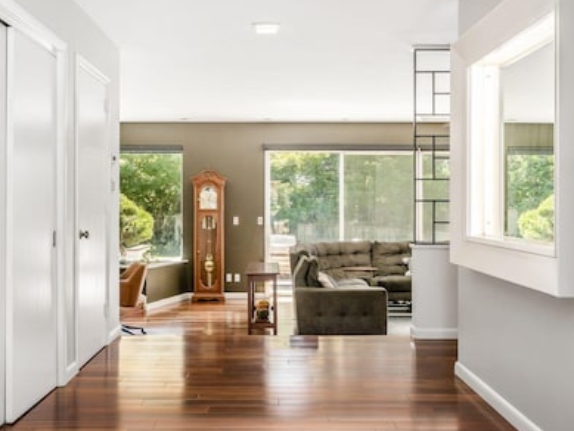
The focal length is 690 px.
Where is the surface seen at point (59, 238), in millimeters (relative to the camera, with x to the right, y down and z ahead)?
(-1339, 135, 4045)

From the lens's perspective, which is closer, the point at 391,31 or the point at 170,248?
the point at 391,31

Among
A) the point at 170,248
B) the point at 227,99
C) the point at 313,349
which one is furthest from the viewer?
the point at 170,248

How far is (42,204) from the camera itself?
3776 millimetres

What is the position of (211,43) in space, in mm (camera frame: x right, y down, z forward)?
(-586, -1334, 5413)

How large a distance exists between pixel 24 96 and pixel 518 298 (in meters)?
2.66

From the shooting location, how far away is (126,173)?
10292mm

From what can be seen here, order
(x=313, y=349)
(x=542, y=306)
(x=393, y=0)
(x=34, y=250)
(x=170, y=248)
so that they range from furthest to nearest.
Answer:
(x=170, y=248) → (x=313, y=349) → (x=393, y=0) → (x=34, y=250) → (x=542, y=306)

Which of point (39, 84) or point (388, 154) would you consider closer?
point (39, 84)

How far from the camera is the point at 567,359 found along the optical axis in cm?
279

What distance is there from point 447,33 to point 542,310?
2774mm

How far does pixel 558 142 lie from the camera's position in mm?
2753

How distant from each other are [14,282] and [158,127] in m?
7.18

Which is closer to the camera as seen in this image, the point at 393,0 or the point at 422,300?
the point at 393,0

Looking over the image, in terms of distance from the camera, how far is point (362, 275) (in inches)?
372

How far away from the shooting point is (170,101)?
27.2 ft

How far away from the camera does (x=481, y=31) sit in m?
3.67

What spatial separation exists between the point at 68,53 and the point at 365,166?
680 centimetres

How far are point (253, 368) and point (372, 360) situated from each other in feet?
2.74

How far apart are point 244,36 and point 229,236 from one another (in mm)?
5395

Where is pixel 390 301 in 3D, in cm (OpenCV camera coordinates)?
(136, 114, 914)

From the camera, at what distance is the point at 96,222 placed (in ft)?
15.9

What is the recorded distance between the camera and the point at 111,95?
528 cm
